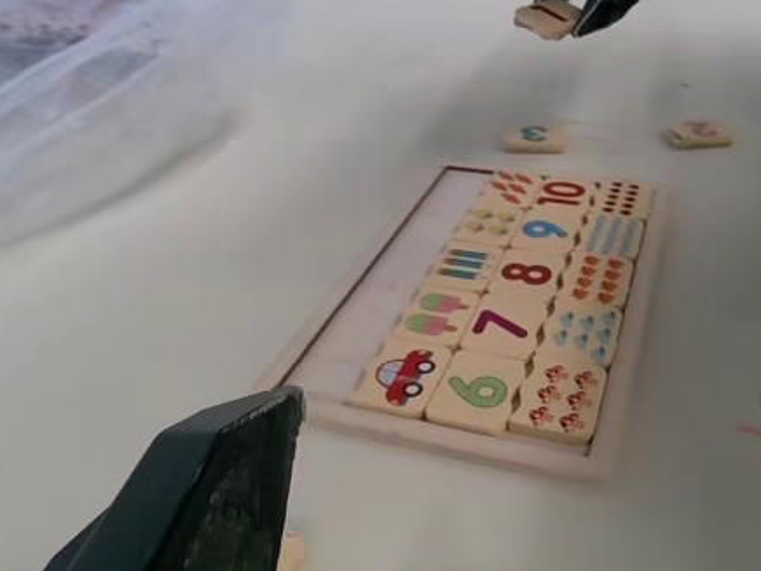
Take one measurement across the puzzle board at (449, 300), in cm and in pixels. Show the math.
Actual size ≈ 12.9 cm
Edges: (344, 280), (642, 337)
Apparent size = √((642 − 344)² + (337 − 280)²) = 303 px
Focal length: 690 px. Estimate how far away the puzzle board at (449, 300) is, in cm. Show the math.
Distance = focal length × actual size / apparent size = 690 × 12.9 / 303 = 29.4 cm
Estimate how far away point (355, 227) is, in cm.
34.1
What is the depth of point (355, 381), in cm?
25.2
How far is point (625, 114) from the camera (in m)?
0.441
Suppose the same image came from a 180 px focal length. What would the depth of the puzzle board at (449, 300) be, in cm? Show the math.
Distance = focal length × actual size / apparent size = 180 × 12.9 / 303 = 7.7 cm
